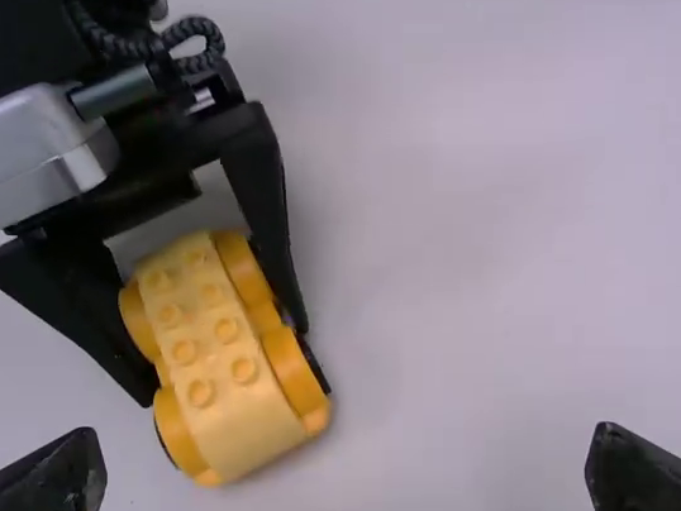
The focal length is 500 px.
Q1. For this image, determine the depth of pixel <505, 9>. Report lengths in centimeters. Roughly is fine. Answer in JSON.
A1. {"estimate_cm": 29}

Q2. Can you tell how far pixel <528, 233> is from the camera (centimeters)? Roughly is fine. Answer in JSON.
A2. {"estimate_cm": 22}

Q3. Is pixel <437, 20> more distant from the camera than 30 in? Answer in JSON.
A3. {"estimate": false}

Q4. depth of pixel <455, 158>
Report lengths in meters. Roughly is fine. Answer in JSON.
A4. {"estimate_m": 0.24}

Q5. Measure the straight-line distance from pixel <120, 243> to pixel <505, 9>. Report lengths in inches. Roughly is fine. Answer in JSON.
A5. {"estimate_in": 10}

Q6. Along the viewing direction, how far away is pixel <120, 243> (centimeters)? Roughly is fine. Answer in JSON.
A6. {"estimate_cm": 24}

